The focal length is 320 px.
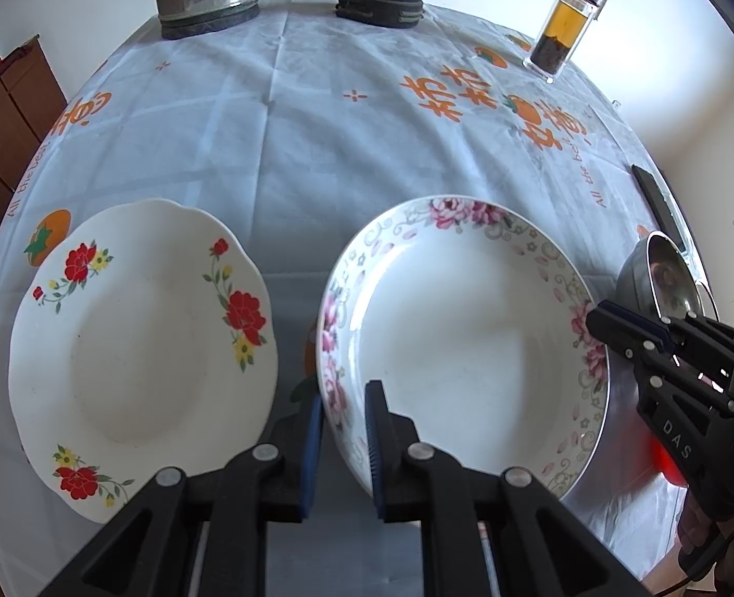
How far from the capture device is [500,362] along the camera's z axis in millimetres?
168

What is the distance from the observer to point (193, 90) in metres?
0.23

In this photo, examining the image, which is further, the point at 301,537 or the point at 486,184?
the point at 486,184

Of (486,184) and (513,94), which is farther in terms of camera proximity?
(513,94)

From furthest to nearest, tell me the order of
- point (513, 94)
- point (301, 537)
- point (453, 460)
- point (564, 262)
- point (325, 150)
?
point (513, 94), point (325, 150), point (564, 262), point (301, 537), point (453, 460)

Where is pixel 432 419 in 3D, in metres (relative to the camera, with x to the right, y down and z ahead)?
(0.034, 0.060, 0.150)

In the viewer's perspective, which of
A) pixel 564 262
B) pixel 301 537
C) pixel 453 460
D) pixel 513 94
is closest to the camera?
pixel 453 460

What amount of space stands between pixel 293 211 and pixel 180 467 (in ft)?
0.53

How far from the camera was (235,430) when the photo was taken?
12.1 centimetres

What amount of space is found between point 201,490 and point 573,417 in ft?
0.62

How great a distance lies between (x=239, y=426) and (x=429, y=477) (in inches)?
3.55

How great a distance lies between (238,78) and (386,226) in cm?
24.2

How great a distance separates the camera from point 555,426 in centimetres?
15.2

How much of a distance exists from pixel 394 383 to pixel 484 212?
0.11 metres

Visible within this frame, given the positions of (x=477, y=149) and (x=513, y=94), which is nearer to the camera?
(x=477, y=149)

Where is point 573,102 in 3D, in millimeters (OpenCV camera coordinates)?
(345, -321, 364)

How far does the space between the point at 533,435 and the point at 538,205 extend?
0.18 metres

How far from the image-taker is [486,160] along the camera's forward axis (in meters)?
0.24

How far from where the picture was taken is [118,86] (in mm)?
225

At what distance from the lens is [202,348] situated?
0.481ft

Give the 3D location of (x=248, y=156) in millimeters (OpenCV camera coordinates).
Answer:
(-84, -104, 203)

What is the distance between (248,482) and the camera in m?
0.06

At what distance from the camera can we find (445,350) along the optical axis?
0.16 meters
